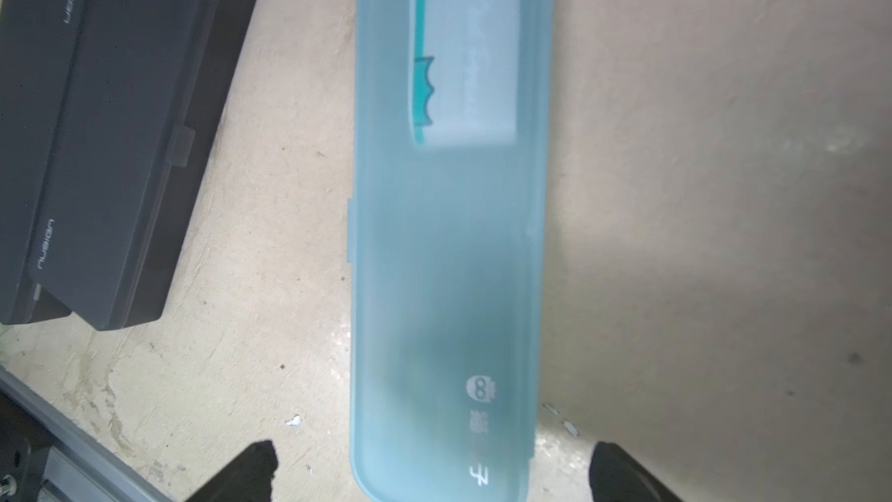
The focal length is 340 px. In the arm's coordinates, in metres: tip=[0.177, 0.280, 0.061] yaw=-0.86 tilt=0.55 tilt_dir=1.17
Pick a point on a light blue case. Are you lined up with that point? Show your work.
Light blue case: pixel (446, 267)
Where the gripper would land: (459, 417)
Offset right in the picture: about -0.004 m
Offset up in the picture: about 0.055 m
Picture right, in the arm's axes = (cos(yaw), sin(yaw)) = (cos(-0.86), sin(-0.86)) = (0.652, -0.758)
Picture up, in the arm's axes = (-sin(yaw), cos(yaw)) = (0.758, 0.652)
Move = offset right * picture right + offset up * picture up = -0.004 * (0.652, -0.758) + 0.055 * (0.758, 0.652) = (0.039, 0.039) m
Target = tip + move = (0.177, 0.280) + (0.039, 0.039) = (0.216, 0.319) m
Length of the move = sqrt(0.039^2 + 0.039^2) = 0.055 m
Lined up (within 0.02 m)? 0.055 >= 0.02, so no
